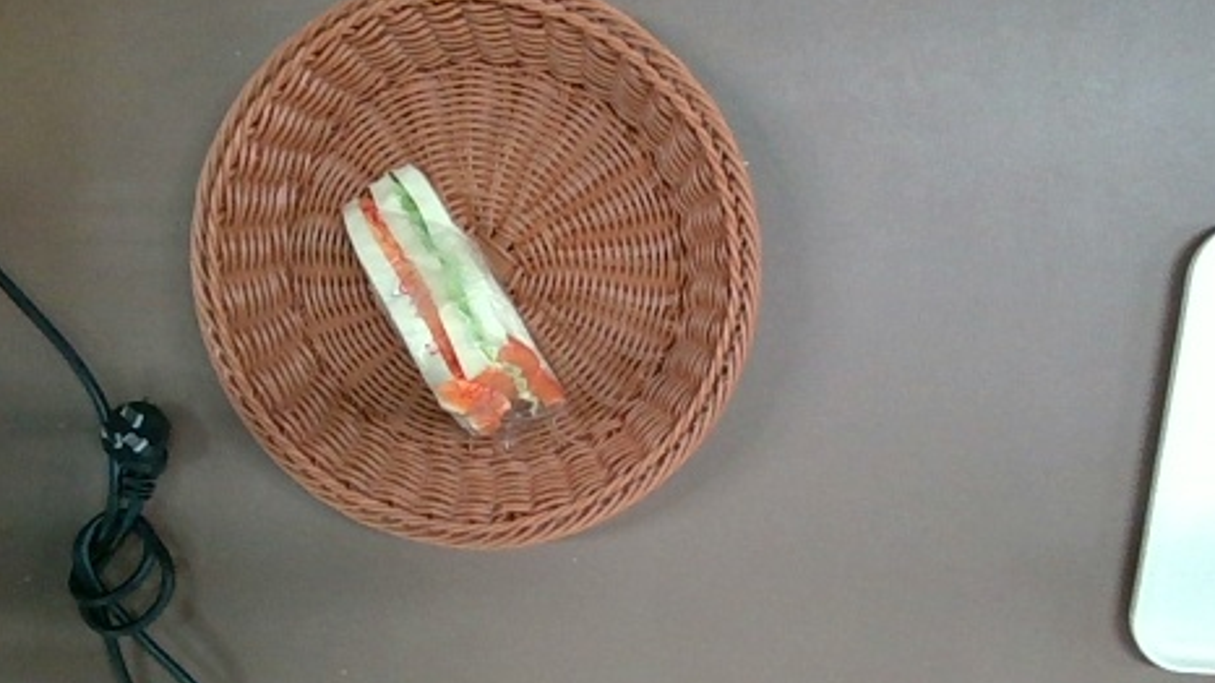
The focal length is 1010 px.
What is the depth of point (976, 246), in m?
0.562
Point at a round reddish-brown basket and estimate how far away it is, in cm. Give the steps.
Position in the image: (574, 144)
Edge pixels: (194, 259), (757, 259)
Size in the image = 757 - 194 = 563 px
Physical size ≈ 29.0 cm
Depth = focal length · physical size / size in the image = 1010 · 29.0 / 563 = 52.0 cm
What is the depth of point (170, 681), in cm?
61.9
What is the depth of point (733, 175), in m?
0.505
